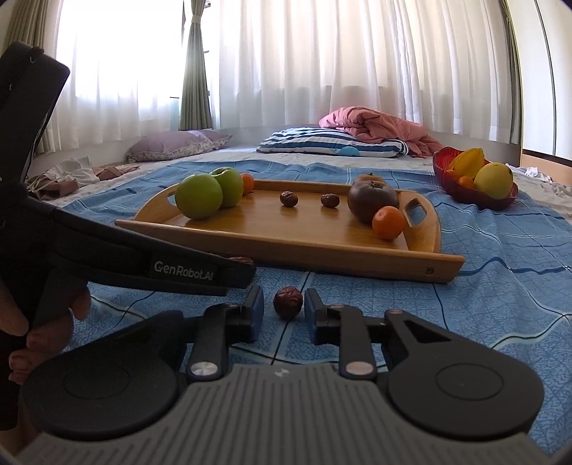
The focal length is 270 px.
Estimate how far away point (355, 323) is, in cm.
8.2
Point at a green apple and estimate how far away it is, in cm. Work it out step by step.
Pixel: (199, 192)
Edge pixels: (186, 177), (211, 214)
Span in the image = √((211 - 186)² + (214 - 177)²) = 45 px
Physical span ≈ 5.7 cm
Distance = focal length × physical span / span in the image = 270 × 5.7 / 45 = 34.2 cm
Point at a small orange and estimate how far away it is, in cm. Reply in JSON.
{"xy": [388, 223], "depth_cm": 25.6}
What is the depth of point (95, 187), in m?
0.63
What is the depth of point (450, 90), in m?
1.31
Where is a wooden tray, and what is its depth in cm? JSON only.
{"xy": [342, 250], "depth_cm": 21.3}
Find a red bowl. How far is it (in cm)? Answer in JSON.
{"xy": [445, 155], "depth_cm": 52.9}
